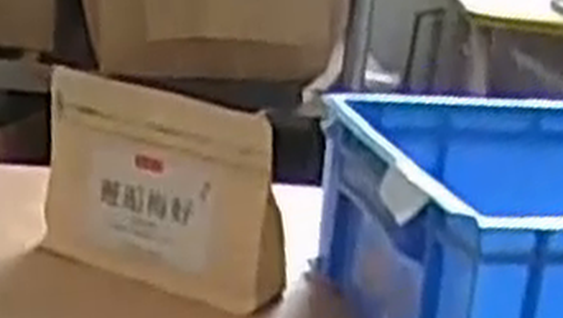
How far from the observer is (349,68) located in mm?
2029

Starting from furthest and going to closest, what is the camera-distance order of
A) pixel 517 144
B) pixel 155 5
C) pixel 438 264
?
pixel 155 5 → pixel 517 144 → pixel 438 264

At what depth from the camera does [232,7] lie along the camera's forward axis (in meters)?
1.955

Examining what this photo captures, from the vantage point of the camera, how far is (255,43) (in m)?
1.990

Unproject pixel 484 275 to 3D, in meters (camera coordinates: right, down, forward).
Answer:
(0.110, 0.063, 0.685)

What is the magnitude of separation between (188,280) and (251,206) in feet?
0.229

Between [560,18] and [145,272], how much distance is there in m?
1.548

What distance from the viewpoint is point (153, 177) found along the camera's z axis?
862mm

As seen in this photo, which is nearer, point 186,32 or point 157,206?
point 157,206

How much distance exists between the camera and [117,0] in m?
1.978

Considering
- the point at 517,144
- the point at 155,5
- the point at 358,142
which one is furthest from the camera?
the point at 155,5

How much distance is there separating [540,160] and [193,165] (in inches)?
10.63

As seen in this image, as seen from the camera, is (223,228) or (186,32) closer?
(223,228)

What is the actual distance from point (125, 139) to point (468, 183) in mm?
250

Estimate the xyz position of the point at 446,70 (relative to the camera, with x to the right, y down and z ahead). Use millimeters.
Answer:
(318, -172, 2459)

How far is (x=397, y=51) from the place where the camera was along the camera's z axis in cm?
245.2

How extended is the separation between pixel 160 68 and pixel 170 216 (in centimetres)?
112.5

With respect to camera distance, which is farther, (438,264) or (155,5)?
(155,5)

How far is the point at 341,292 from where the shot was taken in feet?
2.886

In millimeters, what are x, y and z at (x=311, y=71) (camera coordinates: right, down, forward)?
(48, -137, 2016)

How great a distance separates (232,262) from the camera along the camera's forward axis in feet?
2.722

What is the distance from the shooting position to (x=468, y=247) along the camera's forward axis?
685 mm

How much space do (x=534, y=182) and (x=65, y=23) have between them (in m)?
1.317
